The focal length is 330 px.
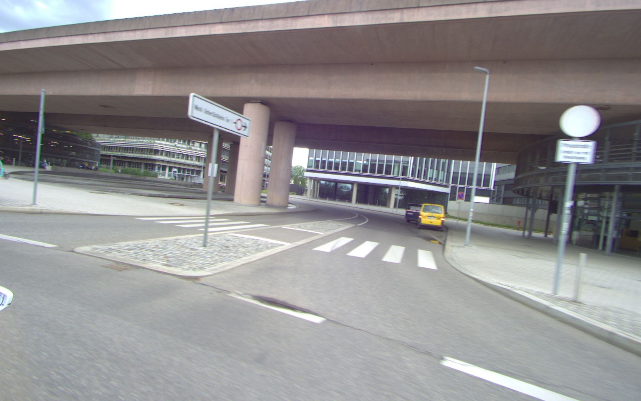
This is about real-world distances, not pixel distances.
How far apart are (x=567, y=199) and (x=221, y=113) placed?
30.4 meters

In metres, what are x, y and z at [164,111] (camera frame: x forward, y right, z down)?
(33.26, -15.89, -9.50)

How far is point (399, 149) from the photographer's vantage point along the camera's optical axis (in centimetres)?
3756

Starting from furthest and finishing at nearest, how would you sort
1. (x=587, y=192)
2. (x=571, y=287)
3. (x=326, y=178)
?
1. (x=326, y=178)
2. (x=587, y=192)
3. (x=571, y=287)

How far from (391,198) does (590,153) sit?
6072cm

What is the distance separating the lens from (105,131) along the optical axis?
185ft

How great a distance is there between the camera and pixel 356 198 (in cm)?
7032

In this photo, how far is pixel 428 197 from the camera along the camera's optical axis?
71.1 m

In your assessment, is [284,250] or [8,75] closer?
[284,250]

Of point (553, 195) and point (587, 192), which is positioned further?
point (553, 195)

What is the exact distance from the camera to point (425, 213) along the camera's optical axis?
81.3 feet

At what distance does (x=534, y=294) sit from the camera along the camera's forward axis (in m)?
6.54

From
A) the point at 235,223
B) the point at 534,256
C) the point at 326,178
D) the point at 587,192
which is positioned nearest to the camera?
the point at 235,223

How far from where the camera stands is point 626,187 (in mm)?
21189

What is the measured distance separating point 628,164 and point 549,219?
20.3 m

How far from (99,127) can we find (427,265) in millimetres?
60216

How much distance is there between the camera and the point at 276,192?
2918 centimetres

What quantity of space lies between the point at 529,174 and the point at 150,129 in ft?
159

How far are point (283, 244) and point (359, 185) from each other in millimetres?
69169

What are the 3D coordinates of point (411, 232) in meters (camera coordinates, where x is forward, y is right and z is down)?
(21.07, 5.72, 1.41)

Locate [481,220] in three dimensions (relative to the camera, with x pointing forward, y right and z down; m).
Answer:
(48.96, 23.72, 1.60)

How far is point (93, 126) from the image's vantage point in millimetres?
53634

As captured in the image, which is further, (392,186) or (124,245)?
(392,186)
